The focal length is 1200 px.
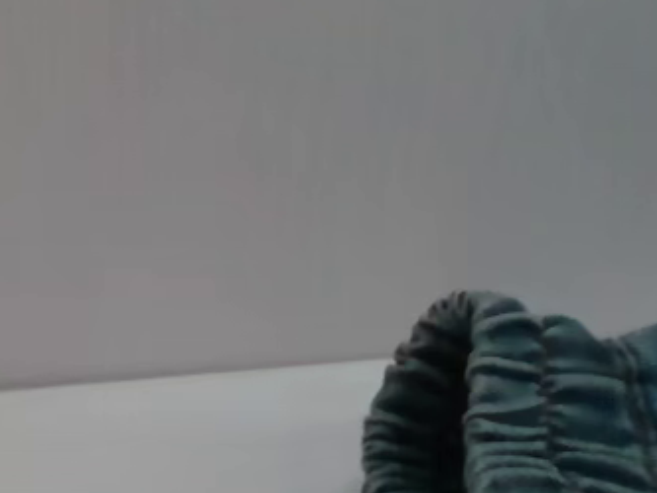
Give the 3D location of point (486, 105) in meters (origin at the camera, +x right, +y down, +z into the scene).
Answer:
(0.048, -0.043, 0.371)

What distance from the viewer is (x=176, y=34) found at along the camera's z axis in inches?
13.05

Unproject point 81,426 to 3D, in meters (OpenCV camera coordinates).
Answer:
(-0.073, 0.054, 0.357)

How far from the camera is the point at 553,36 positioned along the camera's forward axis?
366 mm

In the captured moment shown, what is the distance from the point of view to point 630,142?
0.39m

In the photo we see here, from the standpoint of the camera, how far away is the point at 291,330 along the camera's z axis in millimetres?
389

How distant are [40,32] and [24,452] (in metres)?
0.12

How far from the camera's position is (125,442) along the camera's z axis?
13.89 inches

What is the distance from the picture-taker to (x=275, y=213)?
368 mm

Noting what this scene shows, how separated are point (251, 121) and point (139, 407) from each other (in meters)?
0.09

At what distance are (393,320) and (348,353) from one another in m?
0.02

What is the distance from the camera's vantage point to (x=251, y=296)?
379mm

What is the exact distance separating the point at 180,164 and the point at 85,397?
0.08 meters

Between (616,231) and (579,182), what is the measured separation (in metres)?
0.03

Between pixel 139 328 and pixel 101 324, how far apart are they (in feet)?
0.04

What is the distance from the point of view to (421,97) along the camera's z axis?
1.193 ft

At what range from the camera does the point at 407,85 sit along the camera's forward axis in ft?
1.18

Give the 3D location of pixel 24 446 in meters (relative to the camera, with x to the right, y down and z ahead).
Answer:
(-0.087, 0.058, 0.346)
